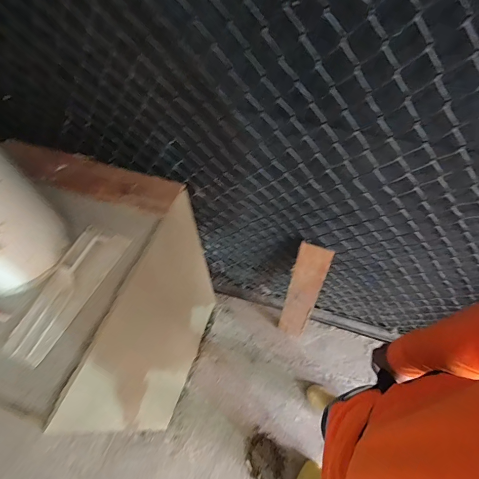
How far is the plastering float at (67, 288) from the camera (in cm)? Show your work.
Edges: (116, 234), (17, 362)
Actual size ≈ 32.0 cm
Size in the image = sqrt((116 - 17)^2 + (362 - 234)^2) = 162 px
Focal length ≈ 320 px
Distance = focal length * actual size / size in the image = 320 * 32.0 / 162 = 63.2 cm
